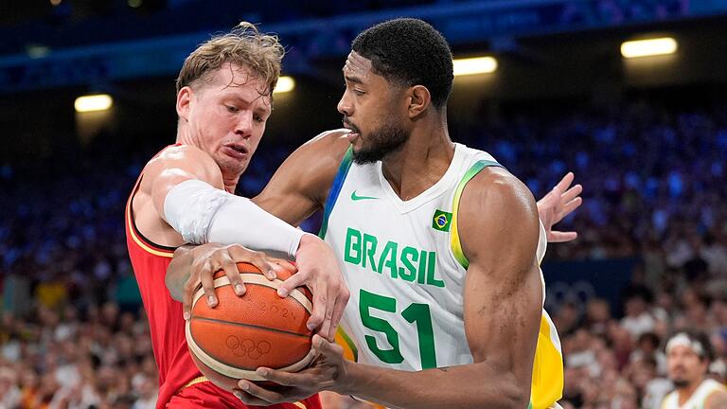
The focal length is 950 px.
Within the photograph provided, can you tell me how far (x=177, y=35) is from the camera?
55.7 ft

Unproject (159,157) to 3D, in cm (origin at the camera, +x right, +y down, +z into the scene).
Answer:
(-62, -14, 286)

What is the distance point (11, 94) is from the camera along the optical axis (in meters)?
19.5

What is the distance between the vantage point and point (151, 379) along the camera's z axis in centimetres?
958

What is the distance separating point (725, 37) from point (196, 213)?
48.4 ft

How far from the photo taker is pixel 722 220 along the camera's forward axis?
1052 centimetres

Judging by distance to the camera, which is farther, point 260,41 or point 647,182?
point 647,182

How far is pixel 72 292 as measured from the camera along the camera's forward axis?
1431 centimetres

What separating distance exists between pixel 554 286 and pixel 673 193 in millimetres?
2531

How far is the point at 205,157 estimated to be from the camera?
2.88 metres

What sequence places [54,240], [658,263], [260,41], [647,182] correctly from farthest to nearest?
[54,240]
[647,182]
[658,263]
[260,41]

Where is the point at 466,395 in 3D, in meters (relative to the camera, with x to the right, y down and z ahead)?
(0.28, 0.52, 2.59)

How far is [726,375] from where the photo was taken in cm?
709

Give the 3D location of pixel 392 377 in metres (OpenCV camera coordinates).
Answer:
(0.08, 0.46, 2.51)

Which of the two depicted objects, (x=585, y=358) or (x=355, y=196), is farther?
(x=585, y=358)

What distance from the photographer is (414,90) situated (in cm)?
301

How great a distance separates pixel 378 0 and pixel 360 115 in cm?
1272

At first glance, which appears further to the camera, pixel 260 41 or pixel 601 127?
pixel 601 127

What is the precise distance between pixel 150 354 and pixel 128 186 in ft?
26.7

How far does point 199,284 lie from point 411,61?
1.05m

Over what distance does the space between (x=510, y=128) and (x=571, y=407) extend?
8.46m

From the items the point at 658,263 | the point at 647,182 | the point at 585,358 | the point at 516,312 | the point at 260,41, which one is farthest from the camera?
the point at 647,182

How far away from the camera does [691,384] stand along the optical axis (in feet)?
20.3
